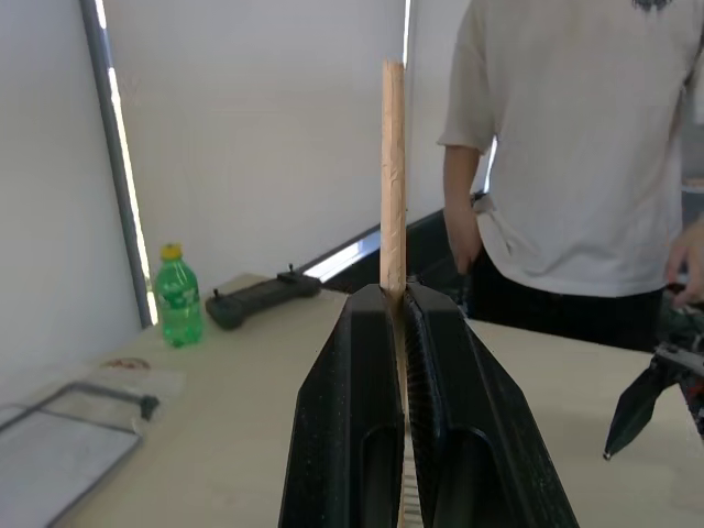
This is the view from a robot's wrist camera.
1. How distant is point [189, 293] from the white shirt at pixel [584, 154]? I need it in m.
0.680
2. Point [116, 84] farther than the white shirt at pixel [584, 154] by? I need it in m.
0.112
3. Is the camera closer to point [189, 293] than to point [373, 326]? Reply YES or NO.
NO
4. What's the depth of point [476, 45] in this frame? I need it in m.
0.781
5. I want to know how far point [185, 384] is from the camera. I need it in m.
0.585
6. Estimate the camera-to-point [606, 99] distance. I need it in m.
0.694
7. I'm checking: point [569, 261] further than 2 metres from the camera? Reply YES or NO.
NO
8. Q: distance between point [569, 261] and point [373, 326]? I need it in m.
0.817
